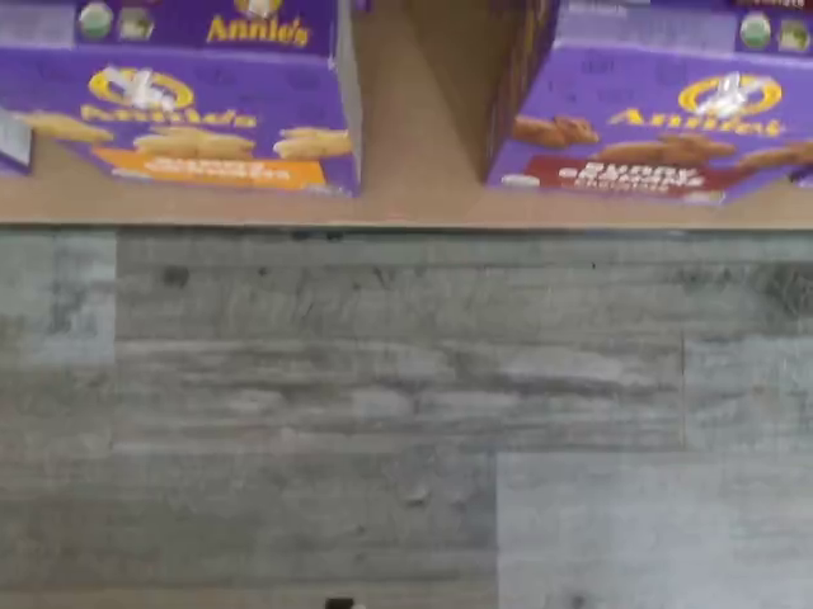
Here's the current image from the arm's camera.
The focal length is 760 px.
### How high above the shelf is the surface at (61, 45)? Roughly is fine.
It's 20 cm up.

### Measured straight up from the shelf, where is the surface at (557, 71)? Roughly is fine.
It's 18 cm up.

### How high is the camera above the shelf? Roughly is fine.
The camera is at 44 cm.

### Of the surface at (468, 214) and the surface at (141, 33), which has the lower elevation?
The surface at (468, 214) is lower.

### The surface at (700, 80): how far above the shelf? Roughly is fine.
It's 18 cm up.

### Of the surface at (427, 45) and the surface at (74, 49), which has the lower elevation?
It's the surface at (427, 45).

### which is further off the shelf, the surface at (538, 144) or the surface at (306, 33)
It's the surface at (306, 33).

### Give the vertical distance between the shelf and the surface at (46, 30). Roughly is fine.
It's 20 cm up.

